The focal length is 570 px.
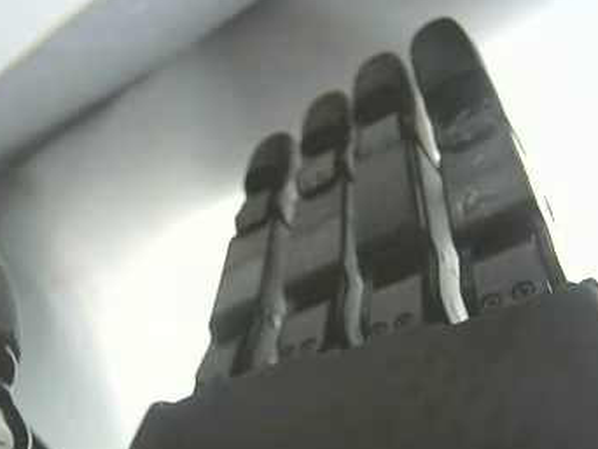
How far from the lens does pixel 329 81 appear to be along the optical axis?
14.54 inches

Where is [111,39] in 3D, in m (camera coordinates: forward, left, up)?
(0.300, 0.097, 0.095)

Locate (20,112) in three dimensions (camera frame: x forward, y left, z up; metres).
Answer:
(0.329, 0.160, 0.064)

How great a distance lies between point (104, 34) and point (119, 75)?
3.24 inches

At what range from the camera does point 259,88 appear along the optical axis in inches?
15.07

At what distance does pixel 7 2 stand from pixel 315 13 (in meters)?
0.204

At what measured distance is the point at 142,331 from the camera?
0.433 m

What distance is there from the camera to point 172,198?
0.408 meters

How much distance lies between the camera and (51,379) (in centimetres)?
46.2

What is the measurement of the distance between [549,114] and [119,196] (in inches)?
11.25

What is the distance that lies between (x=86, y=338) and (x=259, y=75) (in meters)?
0.244

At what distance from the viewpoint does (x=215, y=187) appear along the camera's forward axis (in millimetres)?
400

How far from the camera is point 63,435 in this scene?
0.471 metres

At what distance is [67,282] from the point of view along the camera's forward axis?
44.0 cm

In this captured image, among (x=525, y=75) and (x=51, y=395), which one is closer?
(x=525, y=75)

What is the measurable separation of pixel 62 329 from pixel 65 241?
0.074 m

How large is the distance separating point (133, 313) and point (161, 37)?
0.204m

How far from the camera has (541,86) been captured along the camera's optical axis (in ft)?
1.087

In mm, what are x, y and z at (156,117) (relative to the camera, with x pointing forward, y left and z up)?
(402, 99, 74)
